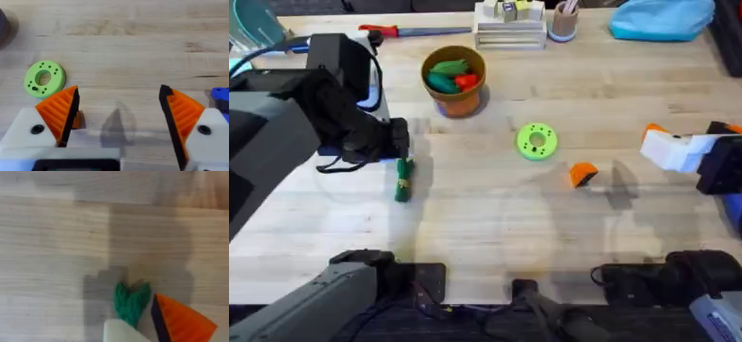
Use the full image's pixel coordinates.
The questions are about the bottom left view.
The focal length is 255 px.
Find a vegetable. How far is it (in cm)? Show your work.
Position in the image: (130, 302)
Opposite edges: (114, 305), (146, 305)
Size in the image = 146 - 114 = 32 px
True size ≈ 3.0 cm
Depth = focal length * true size / size in the image = 255 * 3.0 / 32 = 23.9 cm
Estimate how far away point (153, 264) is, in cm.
24.3
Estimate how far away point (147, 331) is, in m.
0.26
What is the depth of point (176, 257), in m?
0.24
